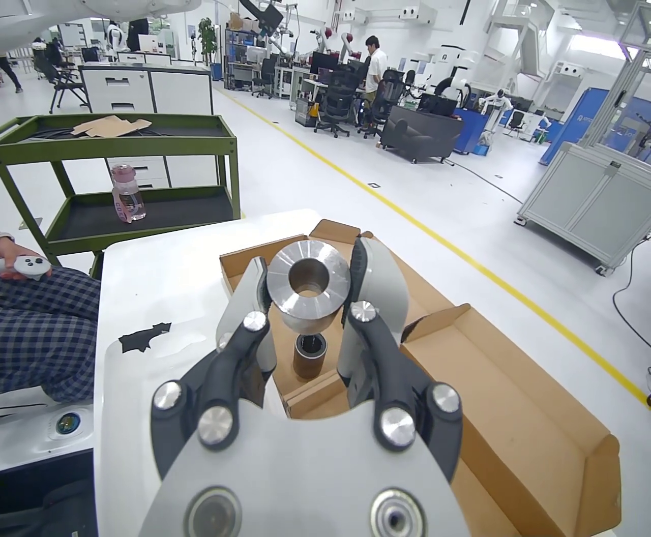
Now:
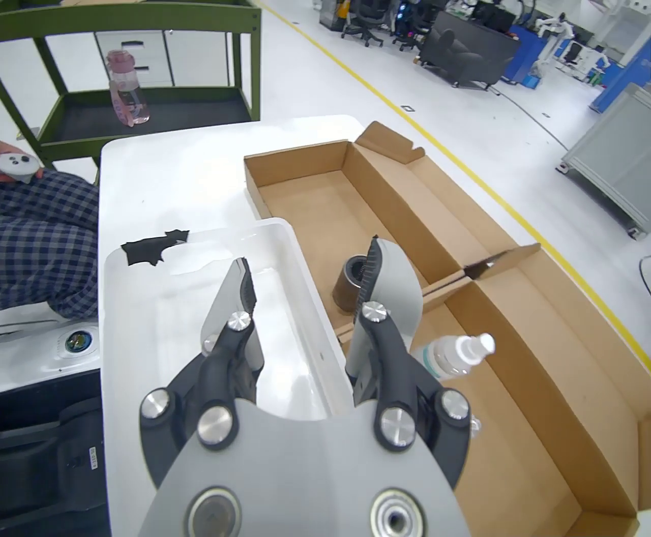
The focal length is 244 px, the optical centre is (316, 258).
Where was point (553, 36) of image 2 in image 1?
[495, 110]
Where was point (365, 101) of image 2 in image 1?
[335, 183]
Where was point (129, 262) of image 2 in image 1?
[123, 351]
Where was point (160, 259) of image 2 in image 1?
[148, 346]
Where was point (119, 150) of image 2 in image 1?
[120, 252]
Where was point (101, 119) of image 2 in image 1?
[102, 217]
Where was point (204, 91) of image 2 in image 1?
[194, 190]
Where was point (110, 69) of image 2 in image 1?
[113, 178]
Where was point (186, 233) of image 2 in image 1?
[169, 325]
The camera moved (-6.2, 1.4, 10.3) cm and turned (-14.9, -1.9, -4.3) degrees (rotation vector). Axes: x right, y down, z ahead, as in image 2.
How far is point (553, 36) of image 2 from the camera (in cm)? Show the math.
Same point in image 1: (495, 110)
Lens distortion: too large to triangulate
Depth by eye ~ 286.7 cm
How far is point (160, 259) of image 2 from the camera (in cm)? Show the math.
Same point in image 1: (148, 346)
Lens distortion: small
With the camera's turn undone = (148, 346) rotated by (14.9, 1.9, 4.3) degrees = (164, 267)
Shift in y = 267 - 259 = 8 px, too small to triangulate
Depth by eye ~ 27.1 cm
